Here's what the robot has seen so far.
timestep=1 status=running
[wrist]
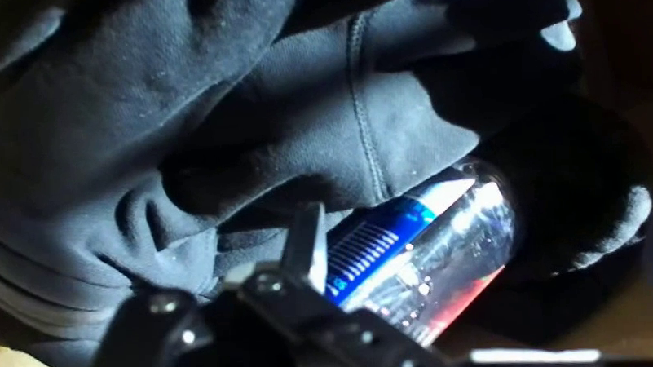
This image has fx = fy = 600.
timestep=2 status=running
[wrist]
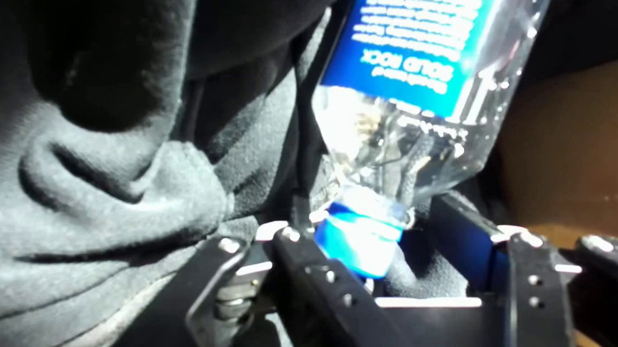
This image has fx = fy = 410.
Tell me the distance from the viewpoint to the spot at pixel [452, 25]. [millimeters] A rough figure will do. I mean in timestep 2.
119
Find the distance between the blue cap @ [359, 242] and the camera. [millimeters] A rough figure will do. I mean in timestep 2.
133
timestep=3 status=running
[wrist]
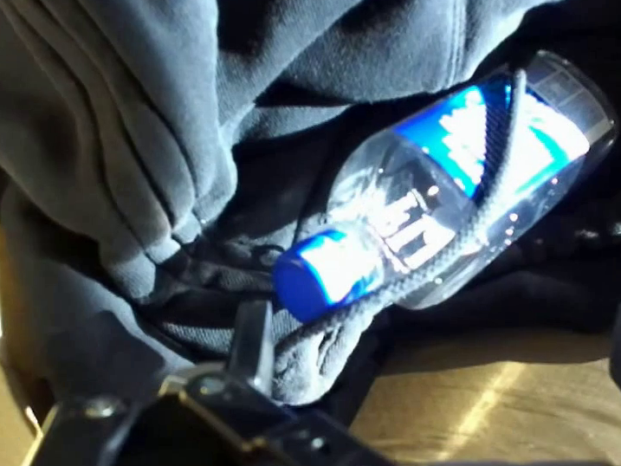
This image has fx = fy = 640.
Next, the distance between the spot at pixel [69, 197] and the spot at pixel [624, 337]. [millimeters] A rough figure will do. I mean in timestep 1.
276
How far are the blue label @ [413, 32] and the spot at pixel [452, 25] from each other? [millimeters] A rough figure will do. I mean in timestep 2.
11
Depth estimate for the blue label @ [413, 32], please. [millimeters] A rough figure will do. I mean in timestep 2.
123
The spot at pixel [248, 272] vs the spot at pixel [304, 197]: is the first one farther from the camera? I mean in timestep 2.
No.
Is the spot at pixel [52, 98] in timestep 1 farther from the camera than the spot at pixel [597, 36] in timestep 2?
Yes.
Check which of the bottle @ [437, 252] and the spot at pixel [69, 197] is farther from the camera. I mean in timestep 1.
bottle @ [437, 252]
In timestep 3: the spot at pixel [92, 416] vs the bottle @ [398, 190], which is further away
bottle @ [398, 190]
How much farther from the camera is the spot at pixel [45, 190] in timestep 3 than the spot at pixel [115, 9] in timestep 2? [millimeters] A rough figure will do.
122
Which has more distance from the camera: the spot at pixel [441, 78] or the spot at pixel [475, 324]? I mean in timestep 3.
spot at pixel [475, 324]
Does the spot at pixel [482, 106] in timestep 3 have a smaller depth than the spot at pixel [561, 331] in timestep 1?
Yes.
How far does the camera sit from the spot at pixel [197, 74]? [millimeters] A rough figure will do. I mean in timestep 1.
217
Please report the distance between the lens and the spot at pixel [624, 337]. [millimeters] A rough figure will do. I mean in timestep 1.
307
